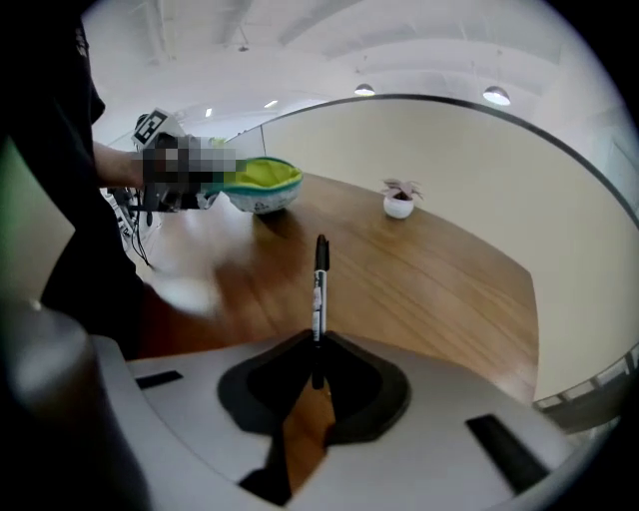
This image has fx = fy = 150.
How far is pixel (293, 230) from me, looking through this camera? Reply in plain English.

27.2 cm, roughly.

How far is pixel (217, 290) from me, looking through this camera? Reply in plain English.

17.3 cm, roughly.

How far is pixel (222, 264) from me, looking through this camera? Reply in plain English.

20.9 cm, roughly.

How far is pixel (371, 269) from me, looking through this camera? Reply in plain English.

19.5 cm, roughly.

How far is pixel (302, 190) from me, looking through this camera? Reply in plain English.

44.2 cm, roughly.

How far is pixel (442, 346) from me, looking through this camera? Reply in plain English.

11.3 cm, roughly.

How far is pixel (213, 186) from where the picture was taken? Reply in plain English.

Pixel (213, 186) sits about 17.0 cm away.

